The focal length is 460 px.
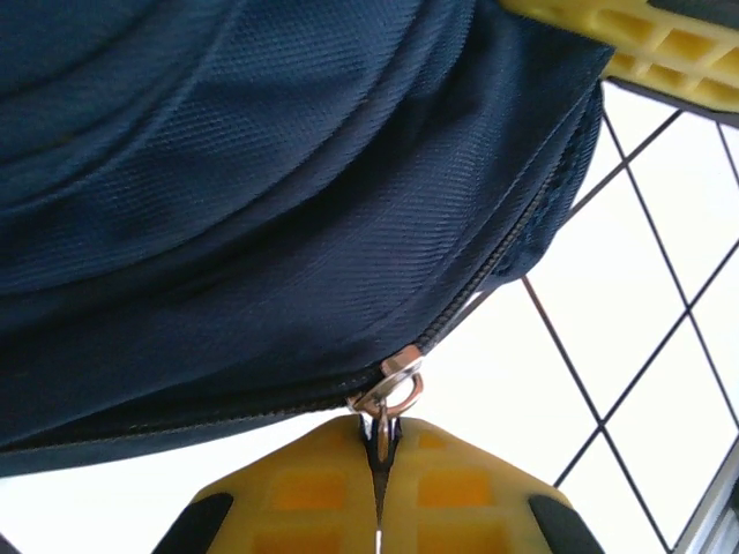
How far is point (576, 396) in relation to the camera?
0.227 m

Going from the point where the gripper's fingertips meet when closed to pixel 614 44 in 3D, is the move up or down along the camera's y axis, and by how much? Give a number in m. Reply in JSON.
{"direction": "up", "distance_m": 0.086}

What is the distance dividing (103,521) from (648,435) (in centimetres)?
26.4

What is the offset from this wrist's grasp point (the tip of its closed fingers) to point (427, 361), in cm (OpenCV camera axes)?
(2.3, -0.1, 9.3)

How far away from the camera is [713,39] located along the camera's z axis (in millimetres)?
84

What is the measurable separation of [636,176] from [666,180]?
0.029m

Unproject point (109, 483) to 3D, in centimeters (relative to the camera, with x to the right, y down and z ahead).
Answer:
(-7.6, 6.0, 13.4)

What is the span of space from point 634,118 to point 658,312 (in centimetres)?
11.1

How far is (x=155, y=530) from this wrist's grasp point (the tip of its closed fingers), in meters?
0.092

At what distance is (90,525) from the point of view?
0.432ft

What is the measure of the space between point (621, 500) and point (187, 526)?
258mm

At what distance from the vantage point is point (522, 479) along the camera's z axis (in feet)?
0.222

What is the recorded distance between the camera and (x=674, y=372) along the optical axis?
0.265 metres

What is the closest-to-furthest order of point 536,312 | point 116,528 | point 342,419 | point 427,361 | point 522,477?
point 522,477, point 342,419, point 116,528, point 427,361, point 536,312

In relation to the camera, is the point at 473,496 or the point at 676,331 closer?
the point at 473,496

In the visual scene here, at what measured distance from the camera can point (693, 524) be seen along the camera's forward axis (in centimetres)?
26.8

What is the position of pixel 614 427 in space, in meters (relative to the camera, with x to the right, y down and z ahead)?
(0.131, 0.078, 0.240)

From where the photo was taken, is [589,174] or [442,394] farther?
[589,174]

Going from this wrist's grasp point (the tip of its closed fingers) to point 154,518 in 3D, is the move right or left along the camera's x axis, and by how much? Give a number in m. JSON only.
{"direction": "left", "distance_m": 0.067}

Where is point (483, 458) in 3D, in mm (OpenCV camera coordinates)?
(19, 29, 73)

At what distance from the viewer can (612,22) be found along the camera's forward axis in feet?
0.307

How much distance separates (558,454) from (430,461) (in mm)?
176

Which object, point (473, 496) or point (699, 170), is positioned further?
point (699, 170)

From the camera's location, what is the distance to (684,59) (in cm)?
9.3

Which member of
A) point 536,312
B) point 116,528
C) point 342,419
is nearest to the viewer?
point 342,419

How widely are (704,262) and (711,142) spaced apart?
0.078m

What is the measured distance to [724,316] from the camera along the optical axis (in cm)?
29.2
